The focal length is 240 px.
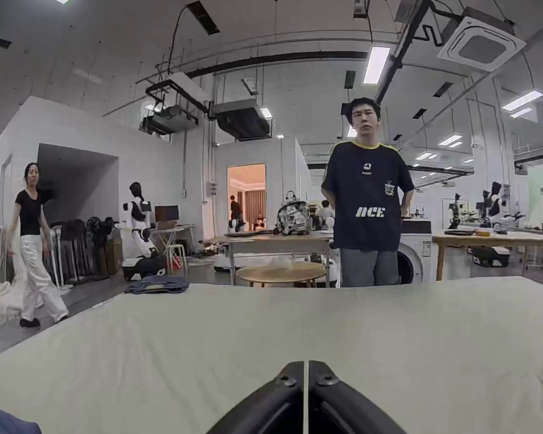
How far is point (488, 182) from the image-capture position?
4492 millimetres

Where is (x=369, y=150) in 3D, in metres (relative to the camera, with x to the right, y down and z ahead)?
(0.556, -0.402, 1.286)

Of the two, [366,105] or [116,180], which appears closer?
[366,105]

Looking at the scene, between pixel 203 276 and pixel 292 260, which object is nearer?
pixel 292 260

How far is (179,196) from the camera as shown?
20.413ft

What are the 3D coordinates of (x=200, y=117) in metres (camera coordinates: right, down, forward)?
(-1.960, -2.760, 6.123)

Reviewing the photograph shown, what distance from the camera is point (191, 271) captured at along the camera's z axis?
4.05 meters

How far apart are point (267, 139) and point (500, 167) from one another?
6.47 m

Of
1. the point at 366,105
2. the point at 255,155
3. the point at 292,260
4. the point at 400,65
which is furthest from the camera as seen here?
the point at 255,155

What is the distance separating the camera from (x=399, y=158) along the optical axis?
130.8cm

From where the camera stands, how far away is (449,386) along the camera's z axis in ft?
0.87

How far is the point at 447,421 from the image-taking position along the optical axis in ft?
0.63

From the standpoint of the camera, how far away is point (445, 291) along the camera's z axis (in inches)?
29.24

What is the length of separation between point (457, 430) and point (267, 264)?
1.93 meters

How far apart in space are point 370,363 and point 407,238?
3.848 feet

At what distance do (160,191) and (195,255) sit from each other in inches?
71.79

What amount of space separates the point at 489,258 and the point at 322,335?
4.28m

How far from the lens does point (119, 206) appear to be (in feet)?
14.18

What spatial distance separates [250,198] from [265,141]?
1.64 metres

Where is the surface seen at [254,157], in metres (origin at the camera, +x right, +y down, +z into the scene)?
(-0.482, -1.669, 6.558)

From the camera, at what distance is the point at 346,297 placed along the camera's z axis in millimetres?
801

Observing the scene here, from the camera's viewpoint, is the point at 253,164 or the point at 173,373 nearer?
the point at 173,373

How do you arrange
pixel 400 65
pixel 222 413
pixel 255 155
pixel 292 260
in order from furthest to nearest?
pixel 255 155 > pixel 400 65 > pixel 292 260 > pixel 222 413
